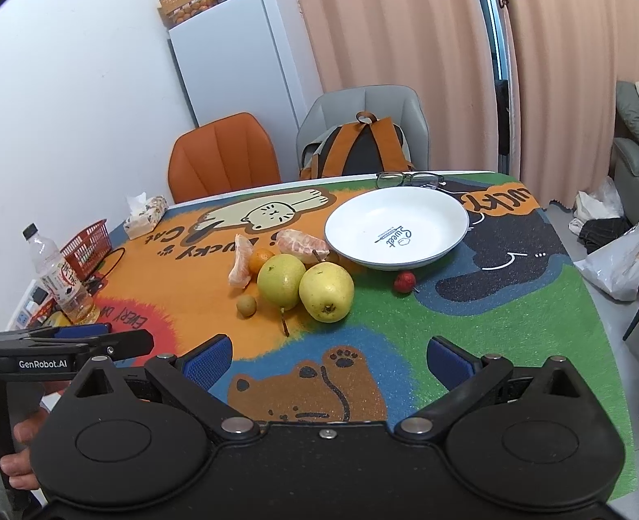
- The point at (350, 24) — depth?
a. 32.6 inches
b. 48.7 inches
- b
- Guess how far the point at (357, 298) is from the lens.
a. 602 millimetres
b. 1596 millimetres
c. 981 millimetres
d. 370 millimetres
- d
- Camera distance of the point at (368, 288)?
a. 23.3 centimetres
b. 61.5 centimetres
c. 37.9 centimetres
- c
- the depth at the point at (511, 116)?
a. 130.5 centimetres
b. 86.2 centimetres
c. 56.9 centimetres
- a
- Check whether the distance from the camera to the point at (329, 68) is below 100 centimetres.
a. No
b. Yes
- a
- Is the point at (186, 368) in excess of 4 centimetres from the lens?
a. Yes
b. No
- a
